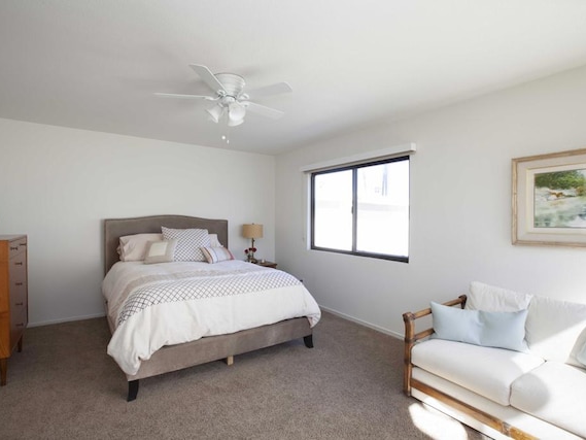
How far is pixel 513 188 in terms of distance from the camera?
262 cm

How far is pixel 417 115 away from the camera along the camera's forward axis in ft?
11.0

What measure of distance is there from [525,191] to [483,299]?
0.92 meters

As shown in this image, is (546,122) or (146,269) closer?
(546,122)

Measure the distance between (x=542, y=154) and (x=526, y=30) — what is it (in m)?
1.02

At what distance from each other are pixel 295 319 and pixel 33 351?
2514mm

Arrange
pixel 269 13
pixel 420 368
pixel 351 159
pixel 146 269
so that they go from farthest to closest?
pixel 351 159 > pixel 146 269 > pixel 420 368 > pixel 269 13

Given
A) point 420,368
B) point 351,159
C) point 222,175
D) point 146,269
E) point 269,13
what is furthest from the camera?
point 222,175

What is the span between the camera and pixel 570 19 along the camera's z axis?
5.77 ft

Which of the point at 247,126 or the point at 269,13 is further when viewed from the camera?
the point at 247,126

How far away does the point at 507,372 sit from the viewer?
1.89 m

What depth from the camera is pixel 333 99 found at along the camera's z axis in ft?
9.74

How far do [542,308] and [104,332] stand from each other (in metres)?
4.13

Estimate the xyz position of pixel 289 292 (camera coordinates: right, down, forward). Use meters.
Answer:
(-0.03, 0.68, 3.08)

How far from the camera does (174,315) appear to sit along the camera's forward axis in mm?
2455

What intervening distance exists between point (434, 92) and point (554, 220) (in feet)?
4.47

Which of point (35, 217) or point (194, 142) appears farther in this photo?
point (194, 142)

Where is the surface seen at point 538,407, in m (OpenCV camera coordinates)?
(1.29, 0.99, 1.71)

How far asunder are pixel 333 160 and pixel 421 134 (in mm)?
1253

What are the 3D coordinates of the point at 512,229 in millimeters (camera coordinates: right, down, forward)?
(1777, 75, 2641)

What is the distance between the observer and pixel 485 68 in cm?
234

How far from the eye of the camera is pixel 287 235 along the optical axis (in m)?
5.32

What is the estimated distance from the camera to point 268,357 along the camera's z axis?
3048mm
